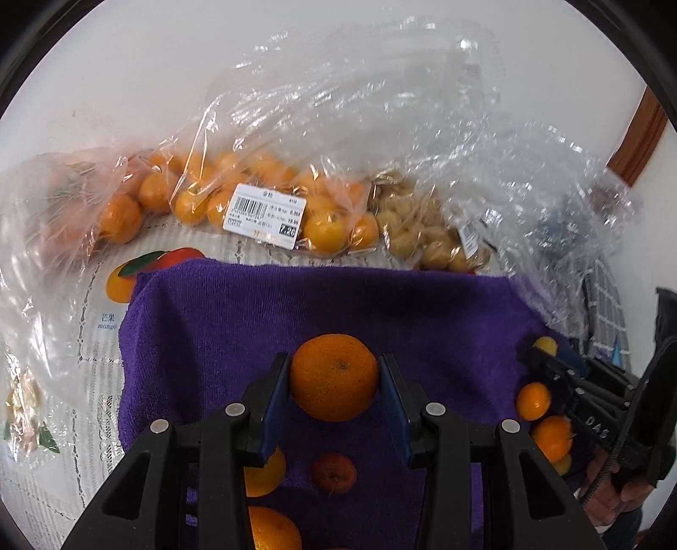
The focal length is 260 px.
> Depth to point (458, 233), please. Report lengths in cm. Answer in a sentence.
It's roughly 19.9cm from the lens.
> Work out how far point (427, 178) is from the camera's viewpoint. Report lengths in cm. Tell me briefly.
Somewhere near 19.9cm.
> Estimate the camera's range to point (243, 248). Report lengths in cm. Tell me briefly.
Around 18.4cm.
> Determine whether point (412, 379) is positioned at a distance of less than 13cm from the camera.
no
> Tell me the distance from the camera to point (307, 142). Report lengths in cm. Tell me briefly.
Depth: 18.0cm.
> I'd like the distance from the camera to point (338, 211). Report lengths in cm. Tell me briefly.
18.4cm, roughly.
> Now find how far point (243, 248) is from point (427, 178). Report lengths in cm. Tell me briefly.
About 16.3cm.
